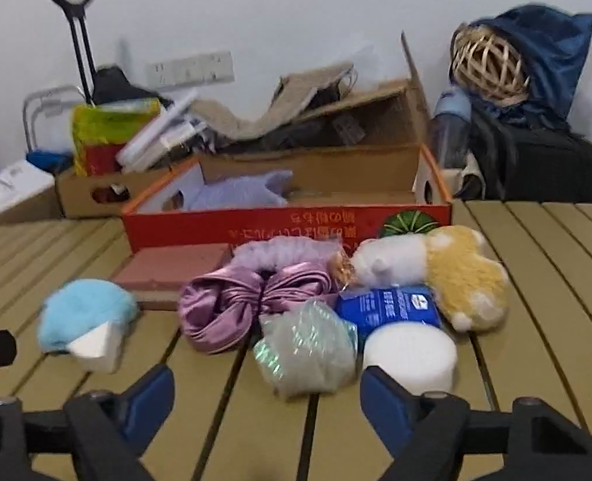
Operator: is pixel <261, 234> further away than 80 centimeters from cam
(Y/N)
Robot: N
Operator: is pixel <86, 319> further away than 80 centimeters from cam
(Y/N)
Robot: N
Operator: is pixel <96, 288> further away than 68 centimeters from cam
(Y/N)
Robot: N
Operator: is pixel <174, 170> further away than 30 centimeters from cam
(Y/N)
Robot: Y
Operator: is pixel <492, 139> further away than 100 centimeters from cam
(Y/N)
Robot: N
Operator: is pixel <543, 364> further away than 48 centimeters from cam
(Y/N)
Robot: N
Operator: depth of pixel <209, 114>
Robot: 74.1 centimeters
